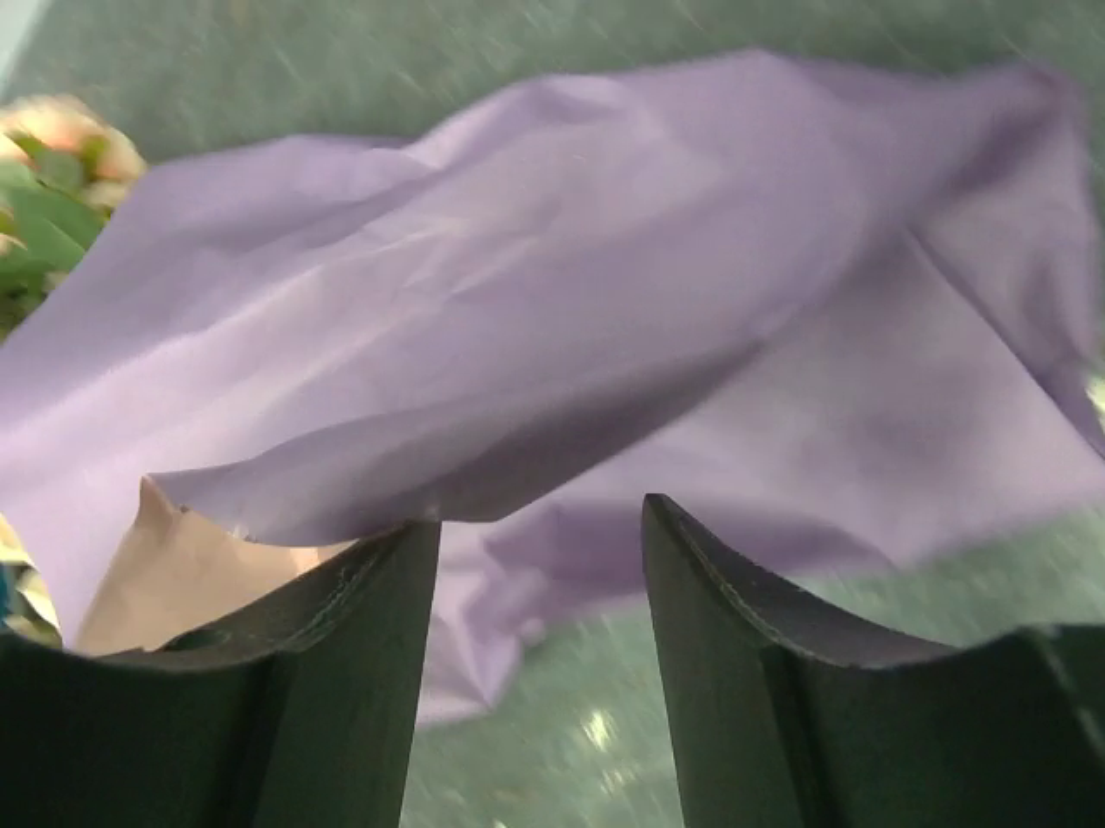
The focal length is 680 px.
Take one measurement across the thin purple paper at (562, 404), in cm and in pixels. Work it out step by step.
Physical size ≈ 17.9 cm
Endpoints: (492, 97), (607, 600)
Size in pixels = sqrt((607 - 492)^2 + (600 - 97)^2) = 516 px
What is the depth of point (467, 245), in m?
0.222
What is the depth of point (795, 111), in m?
0.178
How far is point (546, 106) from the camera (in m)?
0.227
